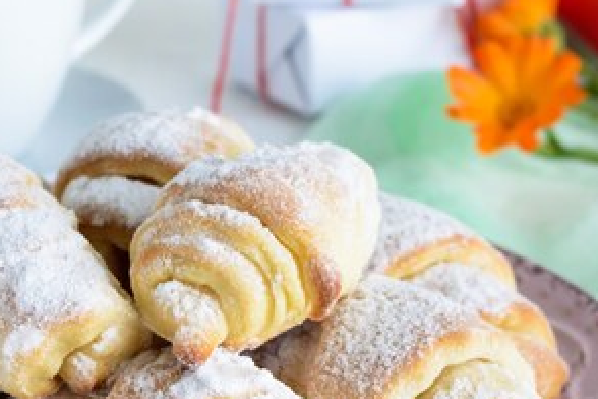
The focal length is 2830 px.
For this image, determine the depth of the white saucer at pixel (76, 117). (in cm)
94.0
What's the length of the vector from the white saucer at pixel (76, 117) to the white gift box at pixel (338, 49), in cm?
10.4
